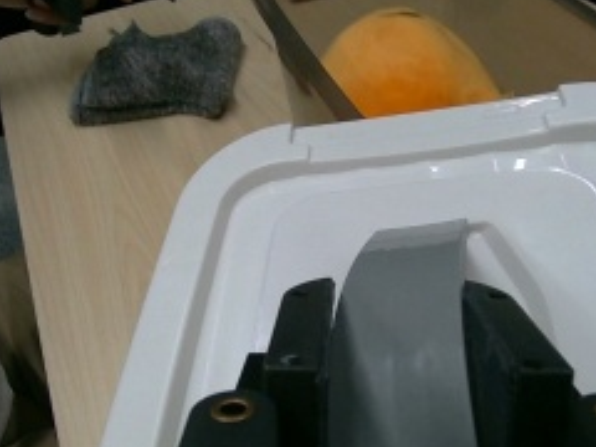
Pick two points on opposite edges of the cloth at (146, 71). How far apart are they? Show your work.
Actual size ≈ 13.6 cm
Edge pixels: (83, 75), (237, 66)
Apparent size = sqrt((237 - 83)^2 + (75 - 66)^2) = 154 px
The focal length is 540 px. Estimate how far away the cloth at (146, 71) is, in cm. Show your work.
Depth = focal length * actual size / apparent size = 540 * 13.6 / 154 = 47.7 cm
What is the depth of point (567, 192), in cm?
16.3
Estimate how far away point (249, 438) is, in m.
0.064
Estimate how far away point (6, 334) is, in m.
0.450
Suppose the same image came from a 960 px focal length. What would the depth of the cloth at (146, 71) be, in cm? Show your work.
Depth = focal length * actual size / apparent size = 960 * 13.6 / 154 = 84.8 cm
